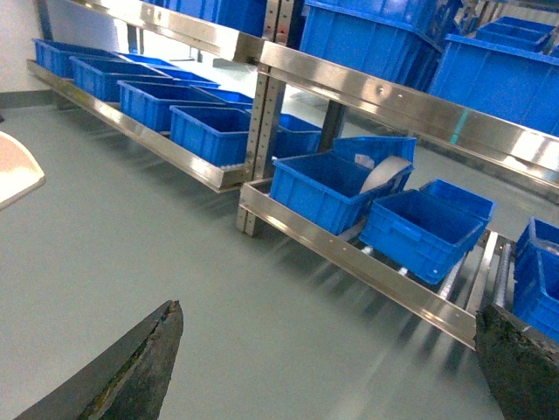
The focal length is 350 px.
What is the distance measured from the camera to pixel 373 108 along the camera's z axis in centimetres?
103.3

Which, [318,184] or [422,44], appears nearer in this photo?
[422,44]

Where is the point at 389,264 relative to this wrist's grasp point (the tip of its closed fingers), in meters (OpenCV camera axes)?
(0.391, 0.162, 1.252)

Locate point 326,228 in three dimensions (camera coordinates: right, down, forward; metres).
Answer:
(0.150, 0.045, 1.332)

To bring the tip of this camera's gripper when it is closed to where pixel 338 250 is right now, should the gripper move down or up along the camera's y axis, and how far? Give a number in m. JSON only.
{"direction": "down", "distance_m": 0.103}

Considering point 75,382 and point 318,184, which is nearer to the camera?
point 75,382

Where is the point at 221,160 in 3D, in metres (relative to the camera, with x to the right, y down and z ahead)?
(-0.304, -0.263, 1.631)

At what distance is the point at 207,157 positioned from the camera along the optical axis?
5.337 ft

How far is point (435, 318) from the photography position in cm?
116.2

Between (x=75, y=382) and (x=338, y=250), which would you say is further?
(x=338, y=250)

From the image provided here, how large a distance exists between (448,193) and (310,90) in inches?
46.31

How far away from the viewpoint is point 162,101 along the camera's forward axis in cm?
176.2

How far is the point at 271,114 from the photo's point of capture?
4.826ft

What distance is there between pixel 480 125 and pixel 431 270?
1.785 feet

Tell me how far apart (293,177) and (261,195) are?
0.17m

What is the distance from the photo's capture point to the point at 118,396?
0.241ft

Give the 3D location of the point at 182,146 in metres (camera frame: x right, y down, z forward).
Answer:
(-0.514, -0.346, 1.715)

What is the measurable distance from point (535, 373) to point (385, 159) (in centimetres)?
168.5

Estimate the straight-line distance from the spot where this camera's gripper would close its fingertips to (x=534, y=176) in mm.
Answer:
943

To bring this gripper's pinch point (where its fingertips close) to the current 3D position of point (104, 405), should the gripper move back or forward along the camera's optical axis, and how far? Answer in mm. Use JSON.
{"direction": "back", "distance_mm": 32}

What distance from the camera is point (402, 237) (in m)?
1.27

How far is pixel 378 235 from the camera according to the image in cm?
132.7

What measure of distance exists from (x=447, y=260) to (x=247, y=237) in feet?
3.24

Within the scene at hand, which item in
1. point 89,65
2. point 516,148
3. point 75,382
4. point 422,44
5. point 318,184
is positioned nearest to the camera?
point 75,382

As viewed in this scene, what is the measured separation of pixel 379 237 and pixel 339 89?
22.22 inches

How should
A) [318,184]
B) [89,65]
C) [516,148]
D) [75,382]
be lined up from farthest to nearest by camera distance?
[89,65], [318,184], [516,148], [75,382]

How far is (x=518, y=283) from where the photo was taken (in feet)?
4.52
